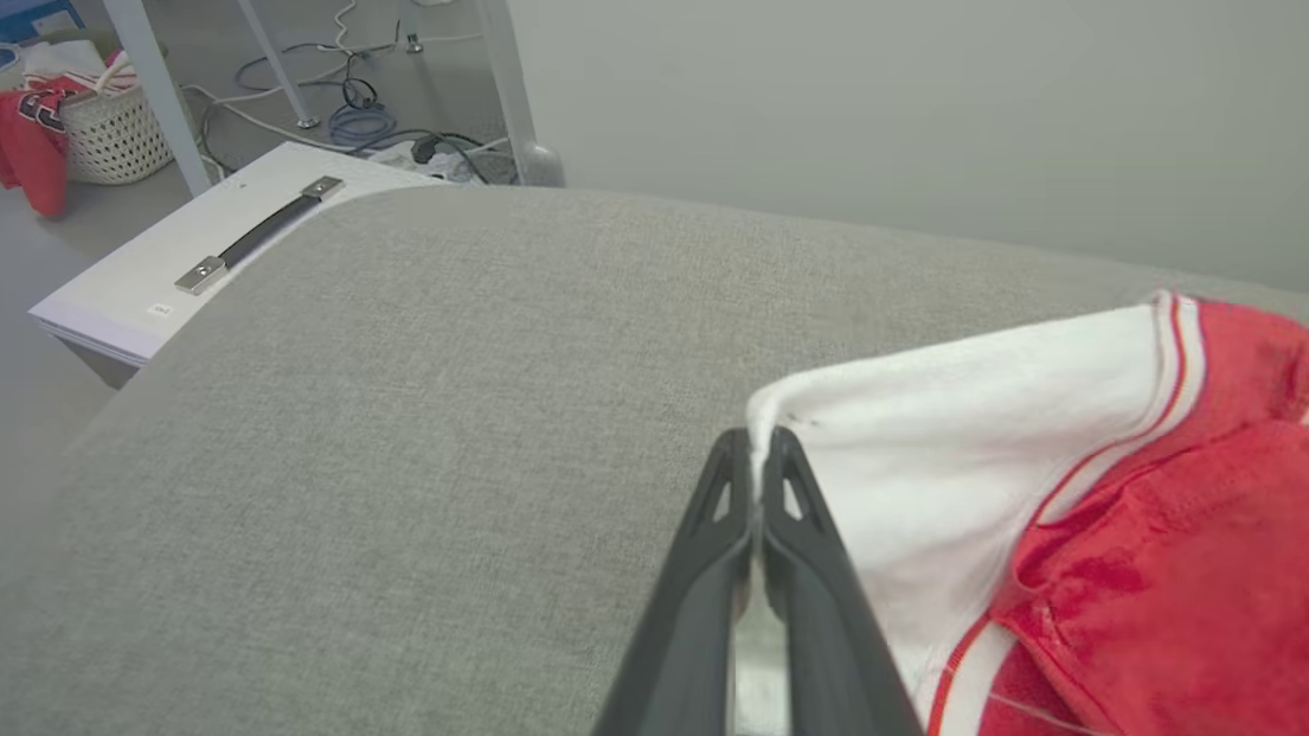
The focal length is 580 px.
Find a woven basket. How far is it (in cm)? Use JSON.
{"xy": [116, 146], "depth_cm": 84.1}
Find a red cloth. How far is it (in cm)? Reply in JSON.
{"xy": [1243, 608], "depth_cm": 14.5}
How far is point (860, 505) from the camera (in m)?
0.138
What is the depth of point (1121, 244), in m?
0.534
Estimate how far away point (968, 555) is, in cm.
15.7
